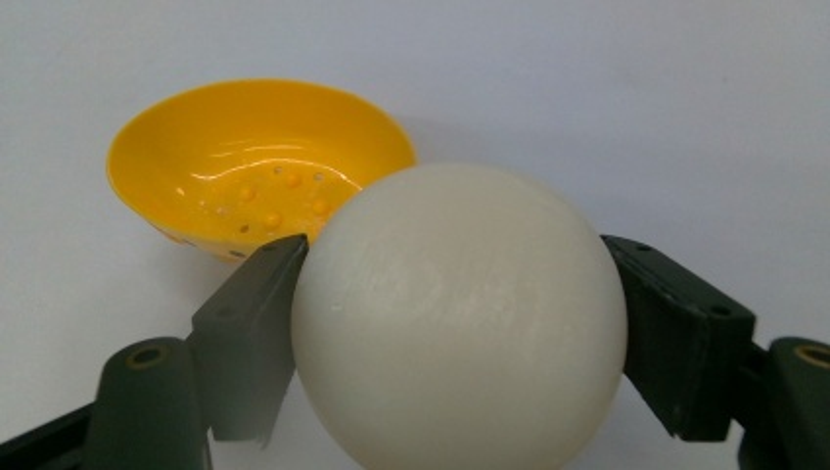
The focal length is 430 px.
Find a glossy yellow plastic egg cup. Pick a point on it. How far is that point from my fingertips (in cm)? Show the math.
Where the fingertips would meet: pixel (447, 259), depth: about 11.2 cm
Glossy yellow plastic egg cup: pixel (237, 163), depth: about 19.1 cm
Forward = object depth - fingertip depth = 19.1 - 11.2 = 7.9 cm
Right of the fingertips: about -8.8 cm
Down from the fingertips: about -3.9 cm
Straight-line distance = sqrt(forward^2 + right^2 + down^2) = sqrt(7.9^2 + (-8.8)^2 + (-3.9)^2) = 12.5 cm
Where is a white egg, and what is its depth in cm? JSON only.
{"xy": [459, 318], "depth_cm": 7.0}
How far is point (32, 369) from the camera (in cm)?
19.1
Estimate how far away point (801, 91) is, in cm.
20.8
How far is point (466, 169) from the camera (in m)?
0.086
